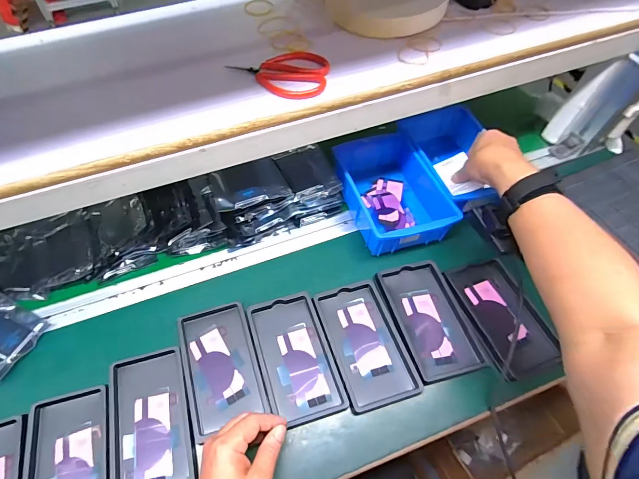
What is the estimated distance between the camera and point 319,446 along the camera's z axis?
0.426 metres

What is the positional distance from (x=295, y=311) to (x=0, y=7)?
8.570 feet

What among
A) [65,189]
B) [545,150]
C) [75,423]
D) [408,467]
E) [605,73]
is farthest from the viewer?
[545,150]

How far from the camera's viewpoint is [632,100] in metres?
0.633

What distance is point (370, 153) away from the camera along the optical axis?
25.53 inches

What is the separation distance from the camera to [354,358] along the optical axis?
0.479m

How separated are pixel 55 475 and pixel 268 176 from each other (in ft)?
1.511

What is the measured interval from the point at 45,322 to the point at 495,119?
93.9 centimetres

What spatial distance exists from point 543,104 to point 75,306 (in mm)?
886

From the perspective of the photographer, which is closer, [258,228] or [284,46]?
[284,46]

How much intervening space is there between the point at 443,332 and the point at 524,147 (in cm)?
44.9

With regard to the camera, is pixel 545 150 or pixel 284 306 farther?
pixel 545 150

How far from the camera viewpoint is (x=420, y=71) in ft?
1.477

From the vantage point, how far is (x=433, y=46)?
0.475 m

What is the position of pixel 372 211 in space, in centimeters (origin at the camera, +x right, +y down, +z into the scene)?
(8.4, -4.6, 60.4)

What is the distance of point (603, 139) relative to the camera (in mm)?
708

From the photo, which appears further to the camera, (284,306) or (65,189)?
(284,306)

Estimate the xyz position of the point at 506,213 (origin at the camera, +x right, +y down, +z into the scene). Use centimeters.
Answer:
(22.0, -3.1, 45.8)

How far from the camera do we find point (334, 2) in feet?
1.743

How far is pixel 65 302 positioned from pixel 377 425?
465mm

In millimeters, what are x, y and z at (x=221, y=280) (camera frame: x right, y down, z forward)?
(-154, 63, 541)

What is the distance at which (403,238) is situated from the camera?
0.551 metres

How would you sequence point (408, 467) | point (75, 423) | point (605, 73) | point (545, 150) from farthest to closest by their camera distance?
point (545, 150) > point (605, 73) > point (408, 467) > point (75, 423)
